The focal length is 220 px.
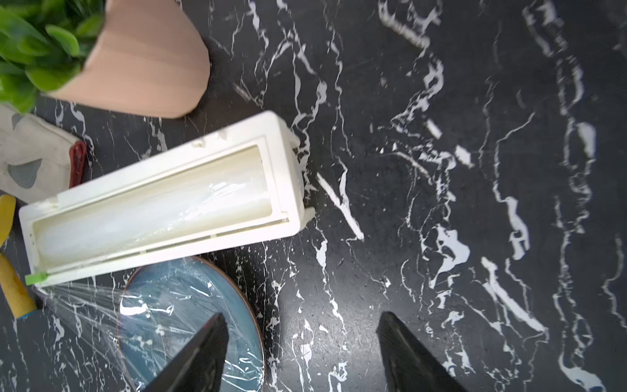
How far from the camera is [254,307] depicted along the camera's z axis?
0.882ft

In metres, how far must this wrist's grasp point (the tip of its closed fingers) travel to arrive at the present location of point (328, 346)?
0.185

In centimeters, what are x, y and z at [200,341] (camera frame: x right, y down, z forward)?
(-3.4, 4.4, 7.2)

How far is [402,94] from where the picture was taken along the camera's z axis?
0.215 m

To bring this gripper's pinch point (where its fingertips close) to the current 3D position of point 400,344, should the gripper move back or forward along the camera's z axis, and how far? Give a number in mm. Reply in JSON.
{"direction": "back", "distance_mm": 19}

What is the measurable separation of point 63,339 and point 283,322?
0.406 meters

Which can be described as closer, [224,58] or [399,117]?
[399,117]

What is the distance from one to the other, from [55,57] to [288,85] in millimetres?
183

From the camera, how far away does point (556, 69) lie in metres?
0.184

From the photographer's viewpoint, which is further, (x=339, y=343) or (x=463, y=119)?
(x=339, y=343)

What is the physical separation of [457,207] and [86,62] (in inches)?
12.50

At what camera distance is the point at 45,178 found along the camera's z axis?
35.2cm

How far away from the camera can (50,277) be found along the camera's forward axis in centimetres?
24.7

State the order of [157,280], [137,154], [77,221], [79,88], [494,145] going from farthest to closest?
[137,154] → [157,280] → [77,221] → [494,145] → [79,88]

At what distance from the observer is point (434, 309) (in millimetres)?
216

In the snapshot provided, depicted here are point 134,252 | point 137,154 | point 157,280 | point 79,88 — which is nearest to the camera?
point 79,88

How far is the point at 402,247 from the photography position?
0.726 ft

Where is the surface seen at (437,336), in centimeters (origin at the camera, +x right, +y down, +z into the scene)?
(13.2, 12.6, 21.6)

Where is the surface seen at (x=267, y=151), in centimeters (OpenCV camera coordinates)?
(-2.8, -3.5, 17.2)

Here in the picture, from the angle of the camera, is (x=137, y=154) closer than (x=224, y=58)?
No

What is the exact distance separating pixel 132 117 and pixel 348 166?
306 mm

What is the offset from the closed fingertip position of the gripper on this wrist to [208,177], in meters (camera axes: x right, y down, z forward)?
(-0.084, -0.068, 0.096)

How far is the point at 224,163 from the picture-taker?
0.186 meters

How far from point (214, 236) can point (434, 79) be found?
0.796ft

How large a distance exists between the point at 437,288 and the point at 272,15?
1.052 feet

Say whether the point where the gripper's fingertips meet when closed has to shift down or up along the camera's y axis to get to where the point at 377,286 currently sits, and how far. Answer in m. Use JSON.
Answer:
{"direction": "down", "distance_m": 0.035}

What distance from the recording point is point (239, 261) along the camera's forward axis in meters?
0.273
